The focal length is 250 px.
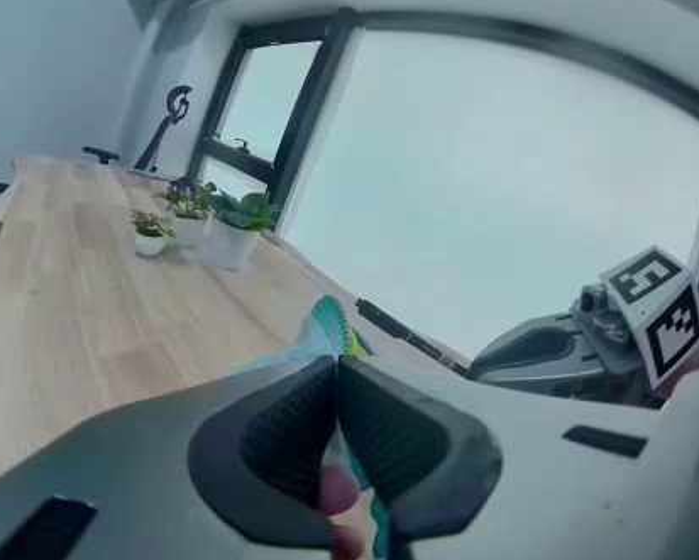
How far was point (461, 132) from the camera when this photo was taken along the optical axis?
79.1 cm

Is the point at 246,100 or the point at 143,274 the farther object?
the point at 246,100

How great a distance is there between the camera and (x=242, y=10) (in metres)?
0.938

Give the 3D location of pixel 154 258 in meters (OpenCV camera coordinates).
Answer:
(-0.364, -0.030, 0.404)

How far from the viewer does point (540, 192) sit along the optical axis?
2.308 ft

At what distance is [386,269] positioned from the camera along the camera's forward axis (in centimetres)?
101.4

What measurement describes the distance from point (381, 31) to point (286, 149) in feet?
2.399

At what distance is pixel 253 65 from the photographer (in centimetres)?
122.1

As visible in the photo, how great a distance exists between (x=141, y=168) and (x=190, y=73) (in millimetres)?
744

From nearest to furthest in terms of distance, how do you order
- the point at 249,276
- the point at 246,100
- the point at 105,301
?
the point at 105,301 < the point at 249,276 < the point at 246,100

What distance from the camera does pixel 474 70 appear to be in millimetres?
711

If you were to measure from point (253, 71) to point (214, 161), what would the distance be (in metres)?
0.660

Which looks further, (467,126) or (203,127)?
(203,127)

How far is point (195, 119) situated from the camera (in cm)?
131.6

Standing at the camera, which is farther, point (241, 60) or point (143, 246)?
point (241, 60)

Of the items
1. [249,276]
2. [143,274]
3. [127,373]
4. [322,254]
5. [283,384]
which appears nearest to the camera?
[283,384]

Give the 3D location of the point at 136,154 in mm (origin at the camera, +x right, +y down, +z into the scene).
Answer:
(-1681, -928, 1460)

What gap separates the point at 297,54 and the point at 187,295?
1415 millimetres

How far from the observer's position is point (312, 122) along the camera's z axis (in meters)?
1.028

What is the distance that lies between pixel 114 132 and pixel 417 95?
2.250 m

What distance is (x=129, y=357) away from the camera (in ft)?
0.751

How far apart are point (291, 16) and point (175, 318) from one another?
5.369 ft

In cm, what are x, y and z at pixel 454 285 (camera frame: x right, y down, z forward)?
(37.4, 2.5, 89.2)
